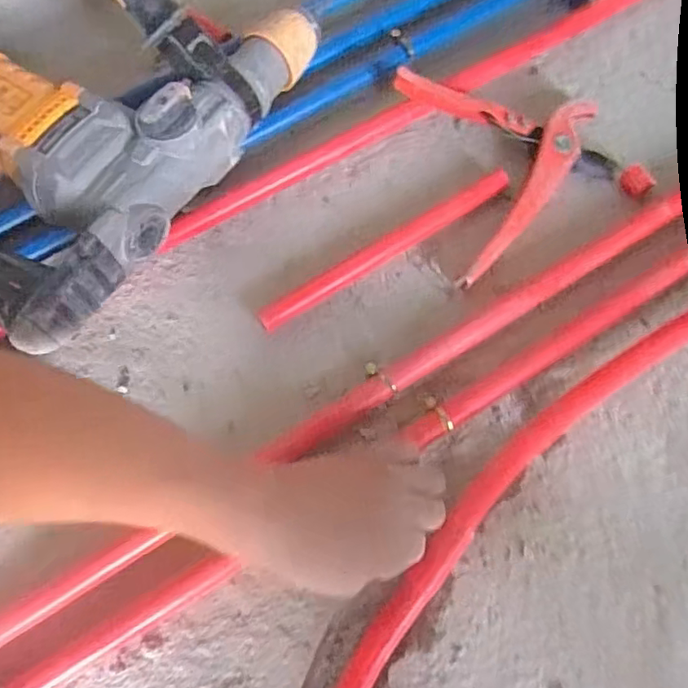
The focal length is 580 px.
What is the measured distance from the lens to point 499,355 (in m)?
0.46

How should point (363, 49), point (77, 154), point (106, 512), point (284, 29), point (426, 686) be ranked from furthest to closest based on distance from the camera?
point (363, 49) → point (284, 29) → point (77, 154) → point (426, 686) → point (106, 512)

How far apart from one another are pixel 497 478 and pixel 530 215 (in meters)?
0.23

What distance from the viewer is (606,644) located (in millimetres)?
390

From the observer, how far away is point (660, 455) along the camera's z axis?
1.404ft

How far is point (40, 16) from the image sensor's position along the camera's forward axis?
22.82 inches

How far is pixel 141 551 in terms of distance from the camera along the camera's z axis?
406 millimetres

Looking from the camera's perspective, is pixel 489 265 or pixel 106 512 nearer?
pixel 106 512

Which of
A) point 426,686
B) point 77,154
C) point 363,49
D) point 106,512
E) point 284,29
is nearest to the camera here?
point 106,512

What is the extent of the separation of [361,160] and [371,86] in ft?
0.26

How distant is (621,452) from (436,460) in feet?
0.45

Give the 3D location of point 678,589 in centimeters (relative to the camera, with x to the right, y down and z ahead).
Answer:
(23.0, 16.9, 40.0)

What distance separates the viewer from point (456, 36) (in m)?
0.57

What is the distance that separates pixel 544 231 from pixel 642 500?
0.750 ft

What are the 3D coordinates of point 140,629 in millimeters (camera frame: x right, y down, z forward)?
(-138, 194, 394)

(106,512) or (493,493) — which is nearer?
(106,512)

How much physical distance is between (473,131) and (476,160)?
31mm

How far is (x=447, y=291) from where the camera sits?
47.7 centimetres

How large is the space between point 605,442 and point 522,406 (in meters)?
0.06

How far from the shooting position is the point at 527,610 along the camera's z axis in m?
0.40

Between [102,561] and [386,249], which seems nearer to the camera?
[102,561]

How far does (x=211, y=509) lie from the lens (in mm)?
340

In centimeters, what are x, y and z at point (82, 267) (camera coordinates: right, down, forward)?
(-18.2, -5.3, 40.5)
